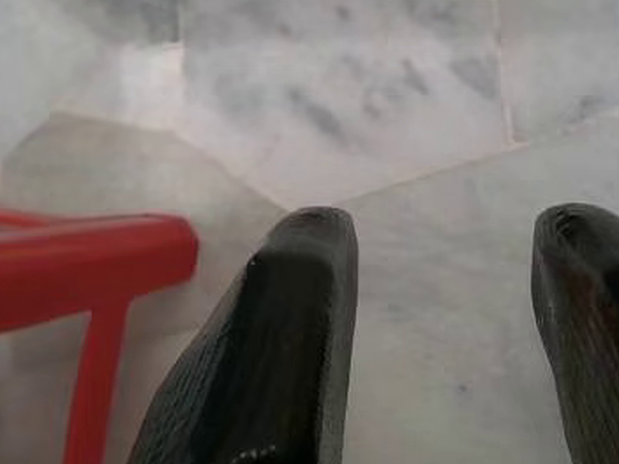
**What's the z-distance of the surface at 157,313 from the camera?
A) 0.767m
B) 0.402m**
A

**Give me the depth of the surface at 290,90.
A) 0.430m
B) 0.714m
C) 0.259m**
B

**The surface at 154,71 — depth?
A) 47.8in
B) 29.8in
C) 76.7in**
B

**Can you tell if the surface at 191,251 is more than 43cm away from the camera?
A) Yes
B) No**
A

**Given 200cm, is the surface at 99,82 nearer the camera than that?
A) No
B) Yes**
B

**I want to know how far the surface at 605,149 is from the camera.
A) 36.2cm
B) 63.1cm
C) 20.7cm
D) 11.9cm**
B

